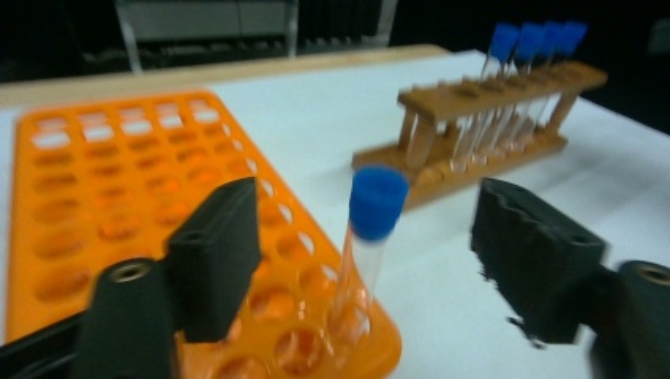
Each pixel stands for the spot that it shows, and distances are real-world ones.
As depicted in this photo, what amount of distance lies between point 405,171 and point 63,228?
0.207m

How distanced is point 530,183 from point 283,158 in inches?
8.98

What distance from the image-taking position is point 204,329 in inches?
2.84

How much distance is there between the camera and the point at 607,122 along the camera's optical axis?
0.457 meters

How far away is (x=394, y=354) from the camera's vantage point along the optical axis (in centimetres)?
13.1

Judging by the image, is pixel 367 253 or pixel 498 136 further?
pixel 498 136

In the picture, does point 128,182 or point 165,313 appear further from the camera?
point 128,182

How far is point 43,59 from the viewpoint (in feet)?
4.571

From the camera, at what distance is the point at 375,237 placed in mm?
99

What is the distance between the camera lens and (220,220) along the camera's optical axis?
0.074 metres

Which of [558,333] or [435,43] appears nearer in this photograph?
[558,333]

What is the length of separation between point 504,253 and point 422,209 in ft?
0.624

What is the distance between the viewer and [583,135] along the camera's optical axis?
0.416m

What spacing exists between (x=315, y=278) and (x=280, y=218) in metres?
0.040

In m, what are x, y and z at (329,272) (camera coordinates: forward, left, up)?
(0.155, 0.003, -0.037)

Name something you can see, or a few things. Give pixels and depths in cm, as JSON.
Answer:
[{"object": "blue-capped tube", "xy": [364, 243], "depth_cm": 10.2}]

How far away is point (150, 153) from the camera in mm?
202

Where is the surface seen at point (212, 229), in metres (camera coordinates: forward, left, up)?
(0.071, 0.025, -0.008)
